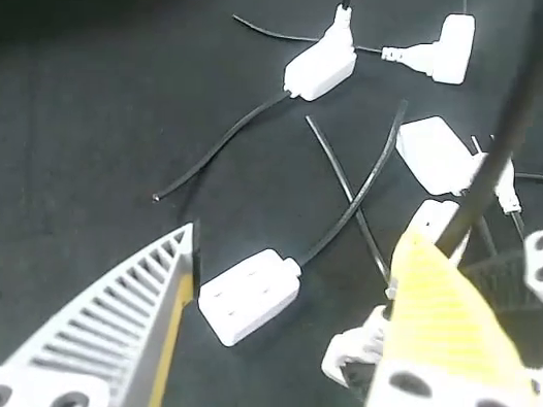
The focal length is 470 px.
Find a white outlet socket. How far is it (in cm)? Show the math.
Location: (247, 297)
Endpoints: (207, 322), (296, 262)
Span in pixels = √((296 − 207)² + (322 − 262)²) = 107 px
Actual span ≈ 5.7 cm
Distance from the camera = focal length × actual span / span in pixels = 470 × 5.7 / 107 = 25.0 cm
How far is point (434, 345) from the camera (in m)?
0.085
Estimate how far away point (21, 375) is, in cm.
7.4
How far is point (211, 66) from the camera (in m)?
0.344
